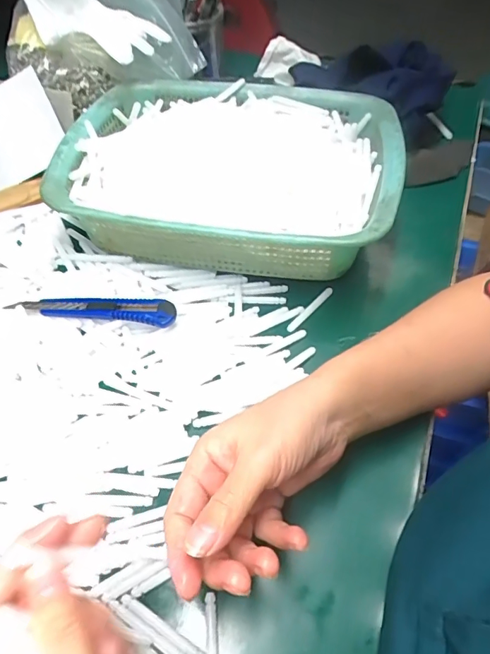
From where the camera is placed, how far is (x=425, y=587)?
23.3 cm

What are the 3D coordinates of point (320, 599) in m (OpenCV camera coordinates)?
(0.045, 0.162, 0.283)

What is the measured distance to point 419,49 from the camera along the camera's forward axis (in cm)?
49.3

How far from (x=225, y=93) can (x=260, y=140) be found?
5.5 centimetres

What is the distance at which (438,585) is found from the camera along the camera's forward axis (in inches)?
8.99

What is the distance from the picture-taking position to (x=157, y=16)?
0.475 metres

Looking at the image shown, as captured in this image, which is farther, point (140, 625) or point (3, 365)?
point (3, 365)

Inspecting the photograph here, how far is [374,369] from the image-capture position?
11.57 inches

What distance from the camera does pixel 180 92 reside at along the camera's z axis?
0.475 meters

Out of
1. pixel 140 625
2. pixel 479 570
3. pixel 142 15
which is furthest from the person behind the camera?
pixel 142 15

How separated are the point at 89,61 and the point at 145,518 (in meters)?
0.413

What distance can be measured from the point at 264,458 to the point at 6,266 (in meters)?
0.311

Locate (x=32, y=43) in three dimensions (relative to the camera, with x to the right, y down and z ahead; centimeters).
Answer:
(-20.6, -27.5, 46.4)

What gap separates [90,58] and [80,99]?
3.8 centimetres

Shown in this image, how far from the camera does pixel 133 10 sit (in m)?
0.478

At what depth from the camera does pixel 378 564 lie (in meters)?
0.297

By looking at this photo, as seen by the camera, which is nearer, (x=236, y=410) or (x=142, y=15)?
(x=236, y=410)

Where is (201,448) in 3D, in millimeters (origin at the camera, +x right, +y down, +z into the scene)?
(-23, 66, 258)

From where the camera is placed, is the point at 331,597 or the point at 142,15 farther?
the point at 142,15

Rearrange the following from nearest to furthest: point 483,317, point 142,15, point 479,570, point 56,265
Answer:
point 479,570, point 483,317, point 56,265, point 142,15

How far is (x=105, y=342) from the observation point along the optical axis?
381 millimetres

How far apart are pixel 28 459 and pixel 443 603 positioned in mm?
265

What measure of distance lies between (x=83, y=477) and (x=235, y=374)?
0.129 metres
